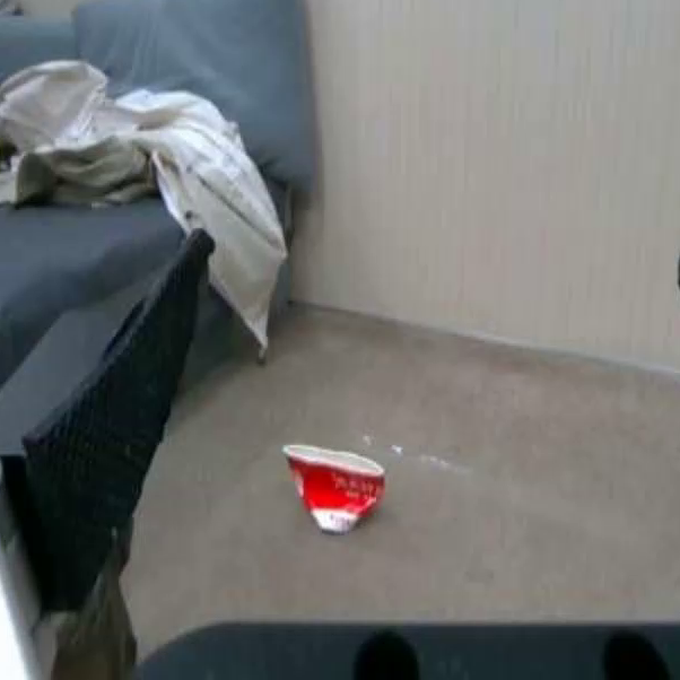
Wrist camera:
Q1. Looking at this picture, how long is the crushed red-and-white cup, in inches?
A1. 5.2 inches end to end.

